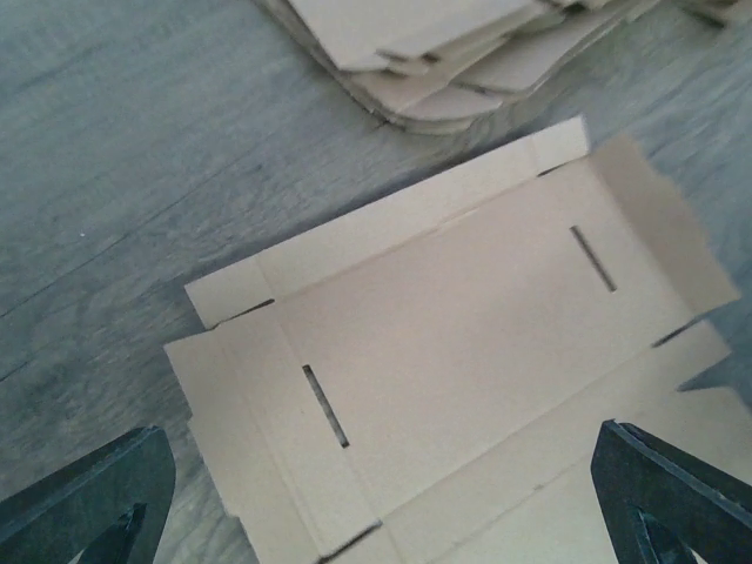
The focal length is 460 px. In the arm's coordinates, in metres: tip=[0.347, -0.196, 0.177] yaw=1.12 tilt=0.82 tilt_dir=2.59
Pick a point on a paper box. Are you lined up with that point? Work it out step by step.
Paper box: pixel (411, 367)
Going straight down, the gripper lands at: (352, 464)
Error right in the image ≈ 0.034 m
Error up in the image ≈ 0.053 m
Image right, in the arm's axes = (cos(yaw), sin(yaw)) = (cos(1.12), sin(1.12)) = (0.436, 0.900)
Image up, in the arm's axes = (-sin(yaw), cos(yaw)) = (-0.900, 0.436)
Move = error right × image right + error up × image up = 0.034 × (0.436, 0.900) + 0.053 × (-0.900, 0.436) = (-0.033, 0.054) m
Target = tip + move = (0.347, -0.196) + (-0.033, 0.054) = (0.314, -0.142) m
Length of the move = √((-0.033)² + 0.054²) = 0.063 m
Lined up (within 0.02 m)? 0.063 ≥ 0.02, so no
